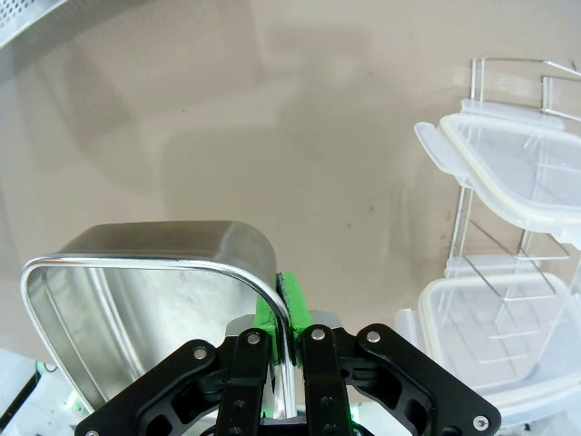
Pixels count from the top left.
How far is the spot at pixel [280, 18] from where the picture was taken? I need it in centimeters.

Roughly 24.1 centimeters.

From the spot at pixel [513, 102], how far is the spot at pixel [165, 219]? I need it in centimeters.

Roughly 35.8 centimeters.

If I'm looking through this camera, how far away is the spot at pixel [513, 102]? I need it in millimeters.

Roughly 251 millimeters.

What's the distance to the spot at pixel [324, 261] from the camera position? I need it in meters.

Roughly 0.317 meters.

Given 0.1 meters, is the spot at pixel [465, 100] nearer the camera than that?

No.

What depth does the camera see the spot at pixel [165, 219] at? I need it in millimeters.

Roughly 309 millimeters.

